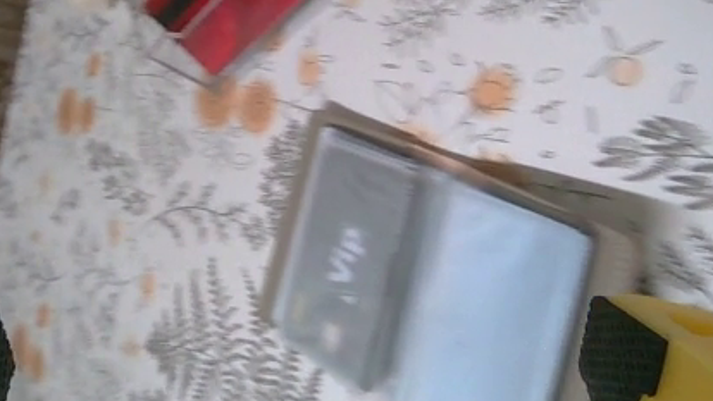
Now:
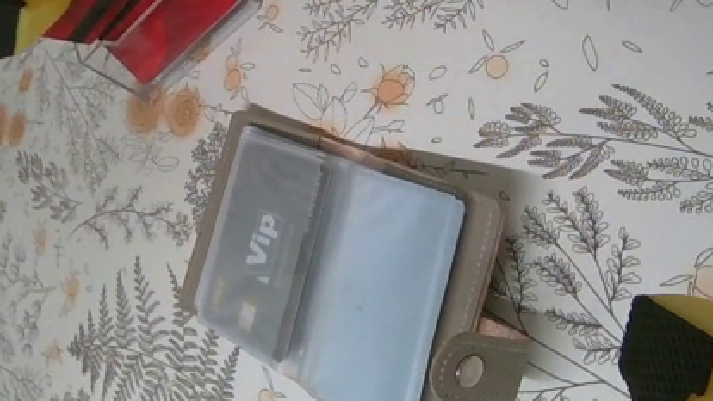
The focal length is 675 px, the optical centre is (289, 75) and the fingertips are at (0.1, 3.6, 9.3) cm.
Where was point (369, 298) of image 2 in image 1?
[472, 334]
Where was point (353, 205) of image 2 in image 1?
[452, 227]
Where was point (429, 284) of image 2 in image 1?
[545, 328]
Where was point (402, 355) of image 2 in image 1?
out of view
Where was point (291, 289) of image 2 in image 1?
[380, 314]
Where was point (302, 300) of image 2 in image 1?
[392, 326]
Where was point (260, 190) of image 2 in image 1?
[343, 200]
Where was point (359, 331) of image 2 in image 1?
[459, 370]
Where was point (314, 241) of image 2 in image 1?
[405, 263]
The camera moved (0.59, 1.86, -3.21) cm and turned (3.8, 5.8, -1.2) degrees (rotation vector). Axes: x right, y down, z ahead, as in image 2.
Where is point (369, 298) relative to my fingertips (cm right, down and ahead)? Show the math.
In image 1: (472, 334)
Lens distortion: small
Corrected for the turn = (472, 334) rotated by (-3.8, -5.8, 1.2) degrees = (399, 384)
Shift in y = 384 - 298 = 86 px
Pixels from centre = 384 - 75 = 309 px
Depth = (focal length * move down - pixels from centre * move ahead) / shift = (675 * 1.86 - 309 * (-3.21)) / 86 = (1255.5 - (-991.89)) / 86 = 2247.39 / 86 = 26.1 cm
Right of the camera = (x - centre x) * depth / focal length = (369 - 289) * 26.1 / 675 = 3.1 cm
Down from the camera = (y - centre y) * depth / focal length = (298 - 75) * 26.1 / 675 = 8.6 cm
Offset = (right, down, depth) - fingertips = (3.1, 8.6, 26.1) - (0.1, 3.6, 9.3) = (3.0, 5.0, 16.8) cm
Between the fingers? no
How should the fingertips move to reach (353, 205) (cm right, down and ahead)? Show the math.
In image 1: (452, 227)
Lens distortion: small
Corrected for the turn = (452, 227) rotated by (-3.8, -5.8, 1.2) degrees = (380, 274)
Shift in y = 274 - 205 = 69 px
Pixels from centre = 274 - 75 = 199 px
Depth = (focal length * move down - pixels from centre * move ahead) / shift = (675 * 1.86 - 199 * (-3.21)) / 69 = (1255.5 - (-638.79)) / 69 = 1894.29 / 69 = 27.5 cm
Right of the camera = (x - centre x) * depth / focal length = (353 - 289) * 27.5 / 675 = 2.6 cm
Down from the camera = (y - centre y) * depth / focal length = (205 - 75) * 27.5 / 675 = 5.3 cm
Offset = (right, down, depth) - fingertips = (2.6, 5.3, 27.5) - (0.1, 3.6, 9.3) = (2.5, 1.7, 18.2) cm
Between the fingers? no
